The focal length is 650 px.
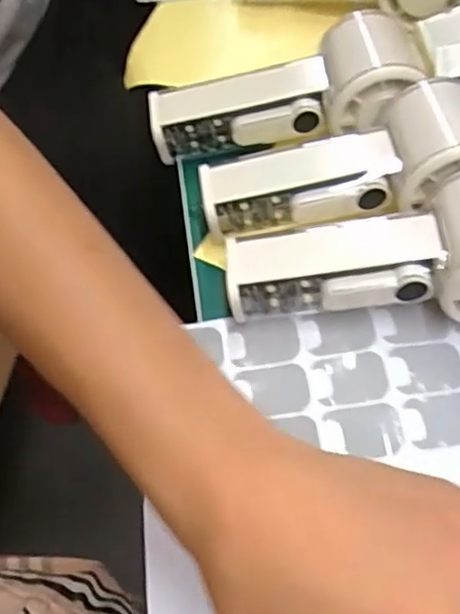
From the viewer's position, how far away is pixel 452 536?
6.95 inches

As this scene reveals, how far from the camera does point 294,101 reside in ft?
1.167

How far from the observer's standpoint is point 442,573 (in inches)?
6.46

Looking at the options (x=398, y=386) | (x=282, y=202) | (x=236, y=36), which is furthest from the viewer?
(x=236, y=36)

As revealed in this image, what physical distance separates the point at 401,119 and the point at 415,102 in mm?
11

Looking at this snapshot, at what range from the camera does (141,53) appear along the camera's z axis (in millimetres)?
454

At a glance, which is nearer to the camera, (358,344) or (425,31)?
(358,344)

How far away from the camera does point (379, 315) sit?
0.311 meters

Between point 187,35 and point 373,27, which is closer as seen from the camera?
point 373,27

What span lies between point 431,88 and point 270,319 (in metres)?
0.143

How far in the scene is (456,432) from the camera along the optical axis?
0.924ft

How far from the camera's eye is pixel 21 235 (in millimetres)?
232

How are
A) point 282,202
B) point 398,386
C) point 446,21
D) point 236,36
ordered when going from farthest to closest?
point 236,36 → point 446,21 → point 282,202 → point 398,386

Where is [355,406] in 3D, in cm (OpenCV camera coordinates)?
(5.7, 4.5, 29.1)

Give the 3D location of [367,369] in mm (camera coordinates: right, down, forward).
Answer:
(65, 29, 301)

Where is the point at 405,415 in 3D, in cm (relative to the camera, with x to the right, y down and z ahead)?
(7.9, 4.9, 28.7)

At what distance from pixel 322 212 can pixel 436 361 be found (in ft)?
0.306

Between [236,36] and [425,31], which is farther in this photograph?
[236,36]

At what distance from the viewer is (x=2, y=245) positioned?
0.755 ft

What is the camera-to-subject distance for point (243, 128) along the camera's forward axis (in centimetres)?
36.0

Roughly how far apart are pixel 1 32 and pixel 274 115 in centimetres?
28.7

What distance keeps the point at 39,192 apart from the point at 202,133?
0.150 metres

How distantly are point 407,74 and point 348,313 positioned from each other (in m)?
0.126
